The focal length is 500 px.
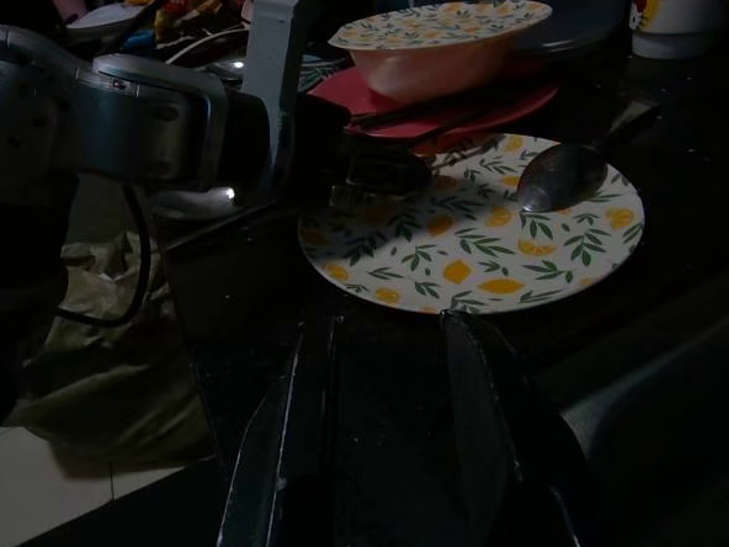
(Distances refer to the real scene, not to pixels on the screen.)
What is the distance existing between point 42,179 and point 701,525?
0.28 metres

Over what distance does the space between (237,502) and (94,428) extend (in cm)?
106.5

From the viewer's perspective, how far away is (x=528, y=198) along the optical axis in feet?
0.97

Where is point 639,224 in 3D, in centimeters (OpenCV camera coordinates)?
(14.6, -2.6, 26.4)

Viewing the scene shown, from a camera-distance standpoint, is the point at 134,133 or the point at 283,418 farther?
the point at 134,133

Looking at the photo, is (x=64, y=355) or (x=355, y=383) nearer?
(x=355, y=383)

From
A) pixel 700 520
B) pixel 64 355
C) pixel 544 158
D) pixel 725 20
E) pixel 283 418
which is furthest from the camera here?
pixel 64 355

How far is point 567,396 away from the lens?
0.676ft

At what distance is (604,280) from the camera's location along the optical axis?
251 mm

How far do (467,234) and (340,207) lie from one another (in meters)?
0.09

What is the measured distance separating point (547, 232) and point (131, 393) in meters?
0.90

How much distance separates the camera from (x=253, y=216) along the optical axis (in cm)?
33.0

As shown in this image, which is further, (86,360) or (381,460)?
(86,360)

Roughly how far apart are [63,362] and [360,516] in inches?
35.55

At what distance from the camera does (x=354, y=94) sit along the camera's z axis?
44.3cm

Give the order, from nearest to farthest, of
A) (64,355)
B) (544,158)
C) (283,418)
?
(283,418) → (544,158) → (64,355)

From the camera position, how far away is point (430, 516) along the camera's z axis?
165 mm

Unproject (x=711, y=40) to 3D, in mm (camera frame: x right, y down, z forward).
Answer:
(317, -213, 450)

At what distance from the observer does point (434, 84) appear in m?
0.38

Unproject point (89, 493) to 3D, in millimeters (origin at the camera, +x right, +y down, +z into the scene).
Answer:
(-559, 446, 999)

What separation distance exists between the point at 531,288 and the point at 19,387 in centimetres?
26.1

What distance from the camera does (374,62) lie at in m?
0.38

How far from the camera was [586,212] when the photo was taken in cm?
28.6
